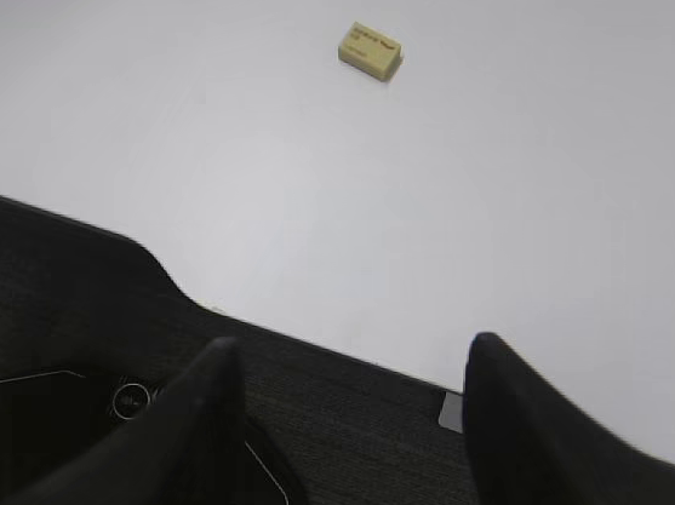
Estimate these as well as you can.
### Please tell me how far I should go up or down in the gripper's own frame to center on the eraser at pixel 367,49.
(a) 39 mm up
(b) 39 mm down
(a) 39 mm up

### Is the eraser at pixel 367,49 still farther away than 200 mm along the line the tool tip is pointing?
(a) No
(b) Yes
(b) Yes

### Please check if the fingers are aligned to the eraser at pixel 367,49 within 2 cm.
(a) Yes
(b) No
(b) No

